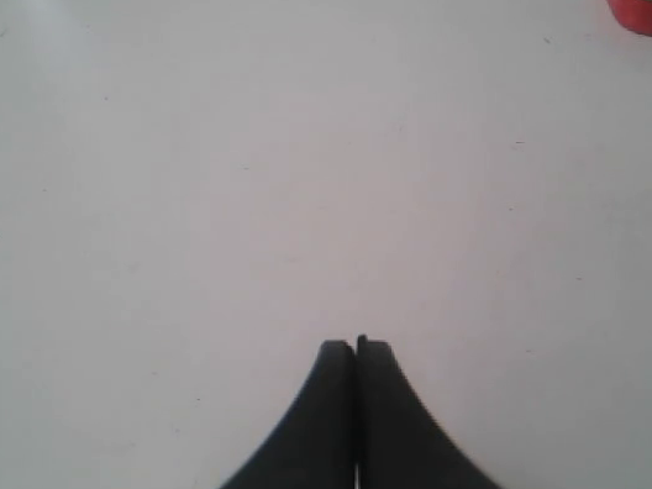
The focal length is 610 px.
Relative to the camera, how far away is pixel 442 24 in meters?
0.431

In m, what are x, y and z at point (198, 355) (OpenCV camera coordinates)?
(-0.055, 0.047, 0.266)

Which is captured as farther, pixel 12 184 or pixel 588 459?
pixel 12 184

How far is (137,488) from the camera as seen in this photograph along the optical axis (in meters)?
0.234

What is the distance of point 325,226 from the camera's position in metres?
0.314

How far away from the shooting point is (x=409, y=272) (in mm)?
290

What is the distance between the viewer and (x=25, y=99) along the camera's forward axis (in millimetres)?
406

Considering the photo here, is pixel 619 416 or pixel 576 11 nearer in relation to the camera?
pixel 619 416

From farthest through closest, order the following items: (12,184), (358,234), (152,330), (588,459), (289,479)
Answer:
(12,184) → (358,234) → (152,330) → (588,459) → (289,479)

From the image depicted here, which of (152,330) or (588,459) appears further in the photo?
(152,330)

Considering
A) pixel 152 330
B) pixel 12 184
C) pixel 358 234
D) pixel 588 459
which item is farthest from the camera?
pixel 12 184

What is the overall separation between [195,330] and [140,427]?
0.047 m

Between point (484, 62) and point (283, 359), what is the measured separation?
25.2 centimetres

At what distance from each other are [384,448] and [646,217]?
10.73 inches

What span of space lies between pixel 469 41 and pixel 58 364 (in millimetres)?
323

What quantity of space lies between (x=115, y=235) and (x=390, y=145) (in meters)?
0.160

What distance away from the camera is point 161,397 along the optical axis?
253 millimetres

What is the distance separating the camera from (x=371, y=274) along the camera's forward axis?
29.1 cm

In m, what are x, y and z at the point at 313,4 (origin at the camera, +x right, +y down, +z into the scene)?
(-0.010, -0.183, 0.459)

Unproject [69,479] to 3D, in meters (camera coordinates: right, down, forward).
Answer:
(-0.097, 0.089, 0.239)

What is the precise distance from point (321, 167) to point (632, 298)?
6.79 inches

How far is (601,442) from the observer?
0.753 ft

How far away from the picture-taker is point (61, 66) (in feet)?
1.407
